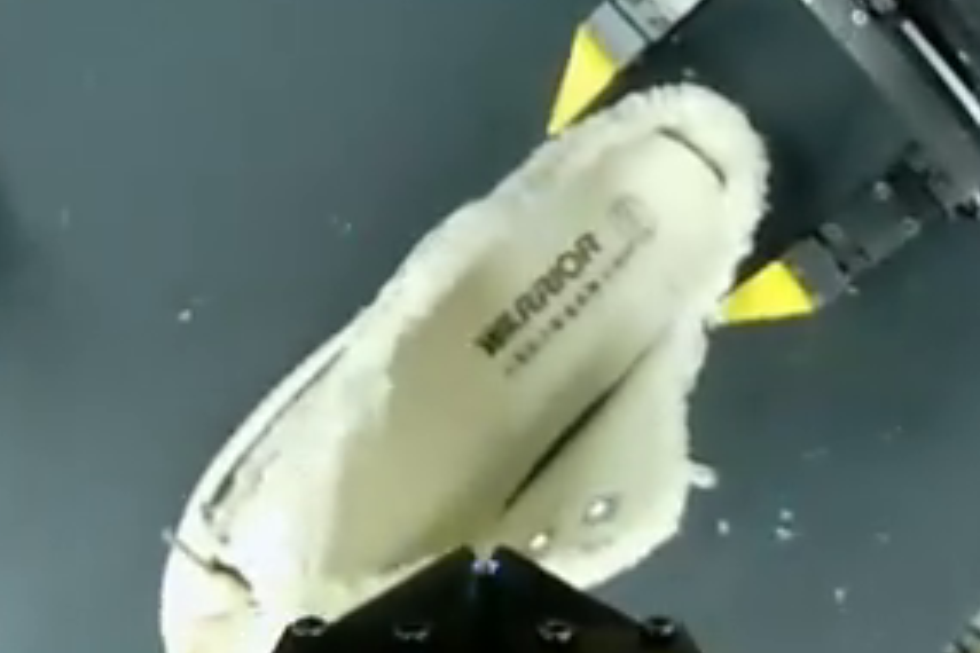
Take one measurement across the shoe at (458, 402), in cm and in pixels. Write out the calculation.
Physical size ≈ 8.8 cm
Endpoints: (377, 301), (601, 580)
Apparent size = √((601 − 377)² + (580 − 301)²) = 358 px
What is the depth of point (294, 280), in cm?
26.4
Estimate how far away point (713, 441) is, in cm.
25.2
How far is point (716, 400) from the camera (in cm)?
25.3
